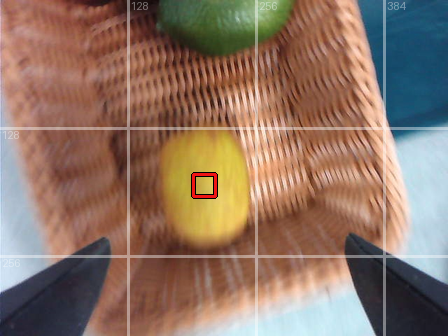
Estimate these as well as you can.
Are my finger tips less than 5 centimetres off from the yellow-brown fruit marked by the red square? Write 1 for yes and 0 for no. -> 0
